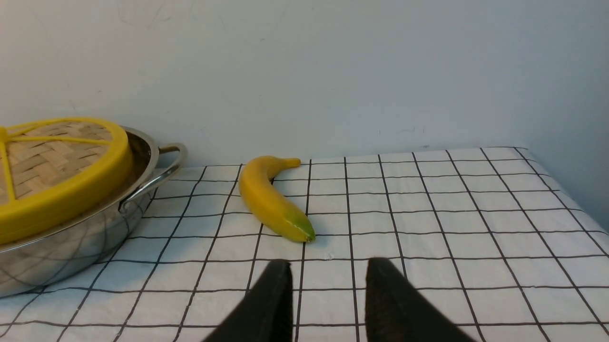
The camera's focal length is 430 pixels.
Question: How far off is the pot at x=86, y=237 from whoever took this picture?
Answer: ~38.9 centimeters

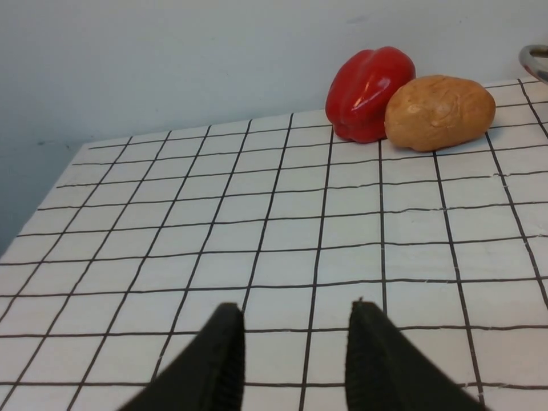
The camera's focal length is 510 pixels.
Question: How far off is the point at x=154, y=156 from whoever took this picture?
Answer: ~57.0 centimeters

